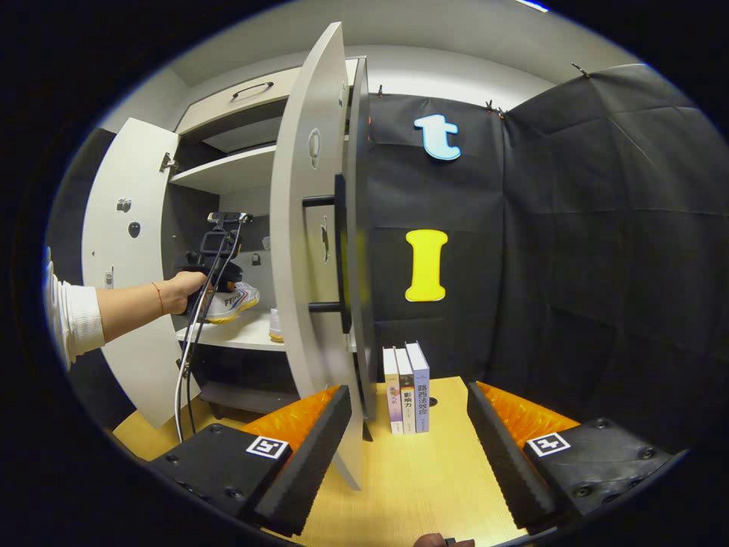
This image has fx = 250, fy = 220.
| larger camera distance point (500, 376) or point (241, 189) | point (500, 376) |
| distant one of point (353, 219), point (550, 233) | point (550, 233) |
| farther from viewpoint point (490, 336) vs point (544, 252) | point (490, 336) |
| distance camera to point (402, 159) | 0.903 meters |
